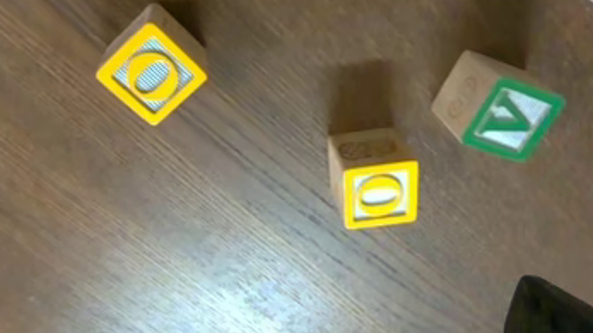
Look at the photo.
Find the distance between the spot at pixel <231, 106> and the camera. Give it in mm. 242 mm.
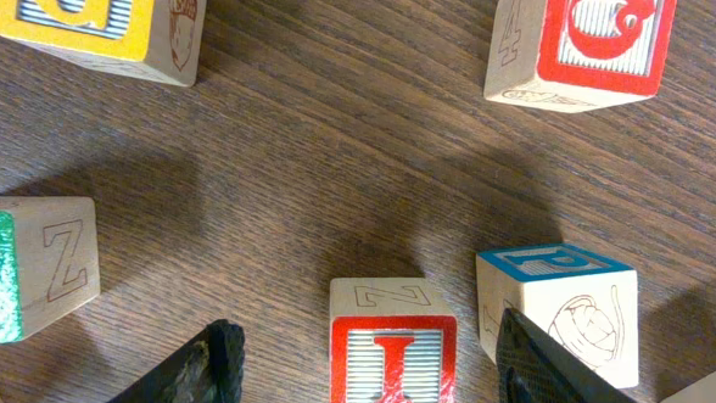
Find the distance between the table seen at <333, 163> and the camera. Give it in mm. 122 mm.
